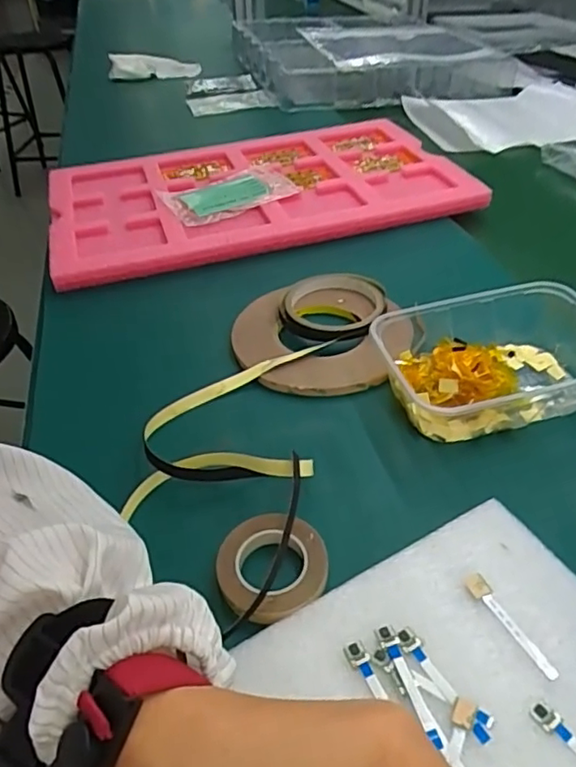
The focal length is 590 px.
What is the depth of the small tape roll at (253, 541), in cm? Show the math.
Edges: (215, 569), (328, 569)
Physical size ≈ 6.5 cm
Size in pixels = 328 - 215 = 113 px
Depth = focal length × physical size / size in pixels = 590 × 6.5 / 113 = 33.9 cm
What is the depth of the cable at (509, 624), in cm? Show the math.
Edges: (468, 575), (553, 681)
Physical size ≈ 6.9 cm
Size in pixels = √((553 - 468)² + (681 - 575)²) = 136 px
Depth = focal length × physical size / size in pixels = 590 × 6.9 / 136 = 29.9 cm
